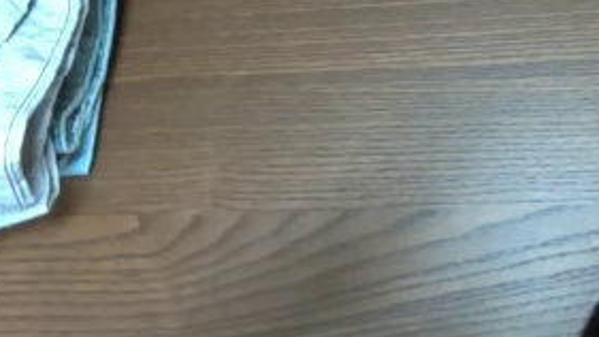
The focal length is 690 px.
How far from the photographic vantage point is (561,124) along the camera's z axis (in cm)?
41.8

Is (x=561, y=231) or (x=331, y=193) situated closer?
(x=561, y=231)

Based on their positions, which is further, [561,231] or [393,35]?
[393,35]

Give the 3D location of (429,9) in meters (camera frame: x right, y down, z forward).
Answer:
(0.086, -0.104, 0.447)

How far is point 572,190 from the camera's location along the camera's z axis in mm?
411

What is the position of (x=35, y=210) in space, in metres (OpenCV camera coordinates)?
(-0.141, 0.022, 0.406)

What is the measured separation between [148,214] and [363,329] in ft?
0.508

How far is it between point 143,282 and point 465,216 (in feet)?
0.672

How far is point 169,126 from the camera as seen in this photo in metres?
0.468

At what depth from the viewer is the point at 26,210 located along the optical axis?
0.406m

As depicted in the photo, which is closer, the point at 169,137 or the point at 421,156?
the point at 421,156

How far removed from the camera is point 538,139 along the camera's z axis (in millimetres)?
420

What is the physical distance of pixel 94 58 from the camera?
1.493 ft

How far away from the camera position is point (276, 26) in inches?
18.33

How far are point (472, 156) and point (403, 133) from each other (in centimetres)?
4.6

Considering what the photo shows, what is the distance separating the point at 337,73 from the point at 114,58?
0.150 metres

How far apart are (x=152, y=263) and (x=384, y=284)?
14.7 cm

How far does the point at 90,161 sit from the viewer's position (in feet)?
1.527

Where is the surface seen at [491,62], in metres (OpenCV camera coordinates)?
(0.124, -0.068, 0.433)

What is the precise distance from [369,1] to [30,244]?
0.267 m

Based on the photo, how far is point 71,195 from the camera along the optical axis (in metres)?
0.473
